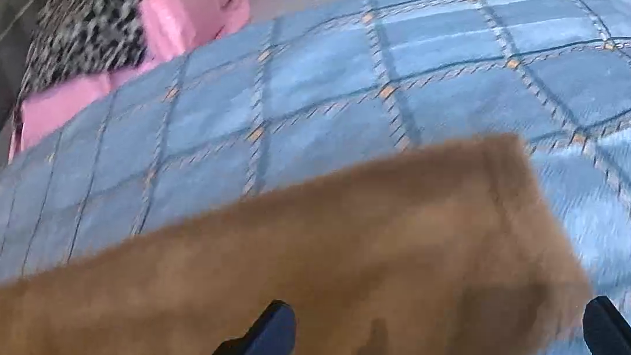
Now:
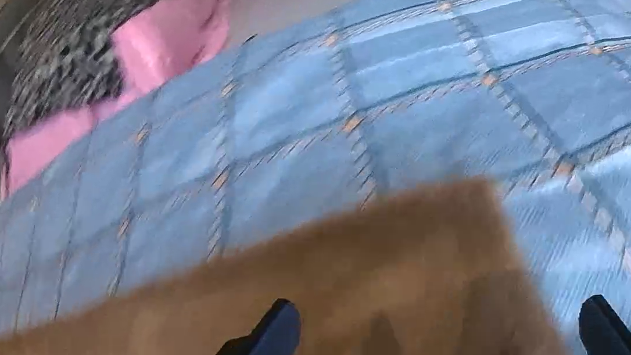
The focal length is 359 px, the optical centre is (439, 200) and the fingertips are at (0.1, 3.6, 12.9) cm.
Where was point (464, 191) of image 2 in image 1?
[494, 144]
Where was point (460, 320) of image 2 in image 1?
[489, 254]
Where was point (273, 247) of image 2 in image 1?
[311, 189]
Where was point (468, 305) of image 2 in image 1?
[497, 241]
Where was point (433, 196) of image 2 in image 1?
[467, 146]
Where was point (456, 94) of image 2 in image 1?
[483, 73]
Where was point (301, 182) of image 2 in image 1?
[338, 138]
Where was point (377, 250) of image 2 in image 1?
[414, 191]
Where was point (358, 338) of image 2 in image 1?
[392, 270]
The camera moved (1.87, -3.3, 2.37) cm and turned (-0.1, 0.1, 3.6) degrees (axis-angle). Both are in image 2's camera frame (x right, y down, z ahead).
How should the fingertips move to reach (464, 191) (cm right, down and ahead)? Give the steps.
In image 1: (494, 144)
Lens distortion: small
Corrected for the turn = (494, 144) rotated by (0.1, -0.1, -3.6) degrees = (490, 140)
Shift in y = 140 - 191 = -51 px
Pixels from centre = 140 - 200 = -60 px
Depth = (focal length × move down - pixels from centre × move ahead) / shift = (359 × (-3.3) - (-60) × 2.37) / (-51) = (-1184.7 - (-142.2)) / (-51) = -1042.5 / (-51) = 20.4 cm
Right of the camera = (x - centre x) × depth / focal length = (464 - 439) × 20.4 / 359 = 1.4 cm
Down from the camera = (y - centre y) × depth / focal length = (191 - 200) × 20.4 / 359 = -0.5 cm
Offset = (right, down, depth) - fingertips = (1.4, -0.5, 20.4) - (0.1, 3.6, 12.9) = (1.3, -4.1, 7.5) cm
Between the fingers? no
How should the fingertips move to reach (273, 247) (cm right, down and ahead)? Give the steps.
In image 1: (311, 189)
Lens distortion: too large to triangulate
Estimated depth ≈ 20.3 cm
Right of the camera ≈ -10.2 cm
Down from the camera ≈ 2.9 cm
Offset = (right, down, depth) - fingertips = (-10.2, 2.9, 20.3) - (0.1, 3.6, 12.9) = (-10.3, -0.7, 7.4) cm
Between the fingers? no
